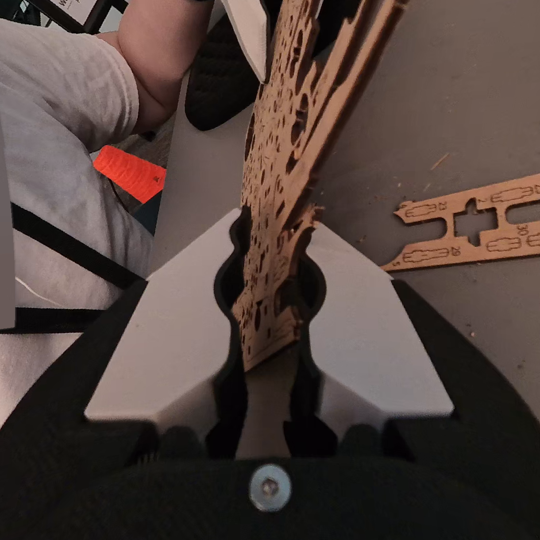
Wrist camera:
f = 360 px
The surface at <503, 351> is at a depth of 11.2 centimetres.
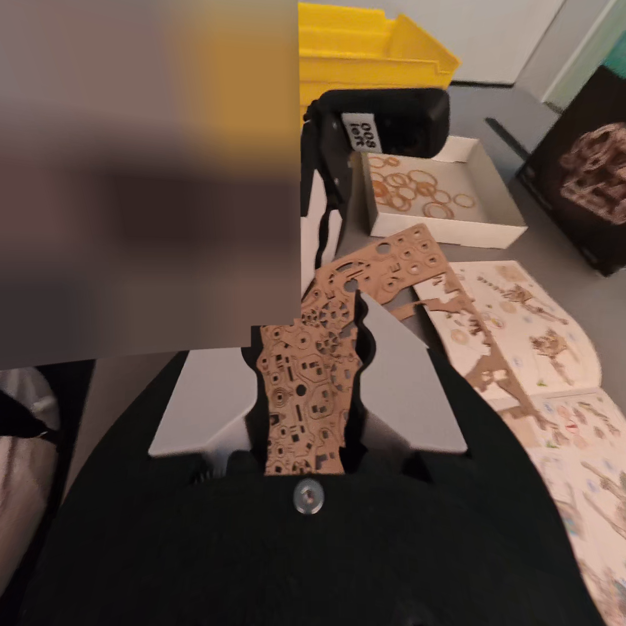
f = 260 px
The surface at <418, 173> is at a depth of 38.0 centimetres.
